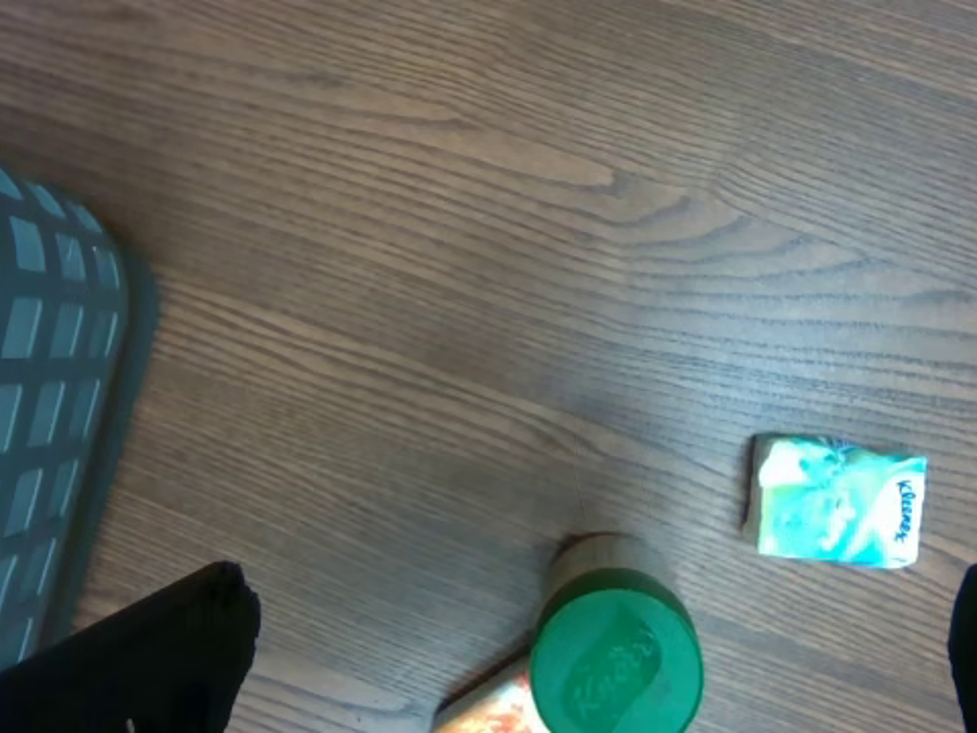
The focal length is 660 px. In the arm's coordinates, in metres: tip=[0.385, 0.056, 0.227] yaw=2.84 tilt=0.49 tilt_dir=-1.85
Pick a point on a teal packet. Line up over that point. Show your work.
Teal packet: at (839, 495)
Where the gripper would land: (579, 451)
Error right in the picture: about 0.117 m
Error up in the picture: about -0.017 m
Picture right, in the arm's axes = (cos(yaw), sin(yaw)) = (cos(2.84), sin(2.84)) = (-0.955, 0.297)
Picture up, in the arm's axes = (-sin(yaw), cos(yaw)) = (-0.297, -0.955)
Move = error right * picture right + error up * picture up = 0.117 * (-0.955, 0.297) + (-0.017) * (-0.297, -0.955) = (-0.107, 0.051) m
Goal = tip + move = (0.385, 0.056) + (-0.107, 0.051) = (0.278, 0.107) m
Length of the move = sqrt((-0.107)^2 + 0.051^2) = 0.119 m
Lined up before moving (within 0.02 m)? 0.119 >= 0.02, so no
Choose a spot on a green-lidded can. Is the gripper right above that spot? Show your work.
Green-lidded can: at (617, 670)
Where the gripper would land: (579, 451)
Error right in the picture: about 0.016 m
Error up in the picture: about -0.071 m
Picture right, in the arm's axes = (cos(yaw), sin(yaw)) = (cos(2.84), sin(2.84)) = (-0.955, 0.297)
Picture up, in the arm's axes = (-sin(yaw), cos(yaw)) = (-0.297, -0.955)
Move = error right * picture right + error up * picture up = 0.016 * (-0.955, 0.297) + (-0.071) * (-0.297, -0.955) = (0.006, 0.073) m
Goal = tip + move = (0.385, 0.056) + (0.006, 0.073) = (0.391, 0.129) m
Length of the move = sqrt(0.006^2 + 0.073^2) = 0.073 m
Lined up (within 0.02 m)? 0.073 >= 0.02, so no
